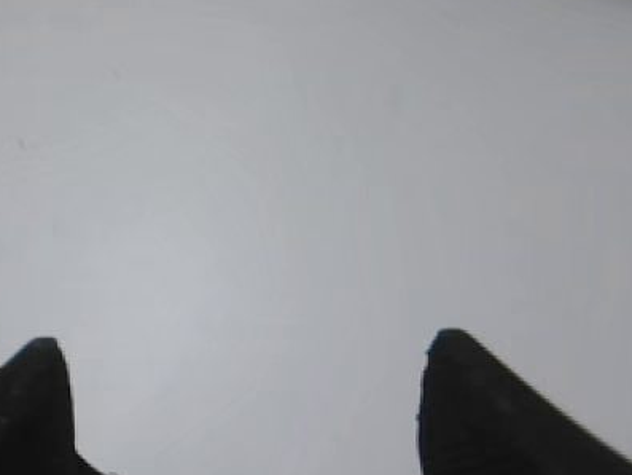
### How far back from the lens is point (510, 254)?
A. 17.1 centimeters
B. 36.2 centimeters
B

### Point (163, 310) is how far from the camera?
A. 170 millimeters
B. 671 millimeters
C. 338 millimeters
C

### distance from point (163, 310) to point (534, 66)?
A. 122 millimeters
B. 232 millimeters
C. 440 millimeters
B

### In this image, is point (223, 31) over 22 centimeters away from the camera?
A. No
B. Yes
B

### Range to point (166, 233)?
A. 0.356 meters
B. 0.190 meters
A

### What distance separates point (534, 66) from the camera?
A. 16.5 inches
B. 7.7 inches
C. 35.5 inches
A

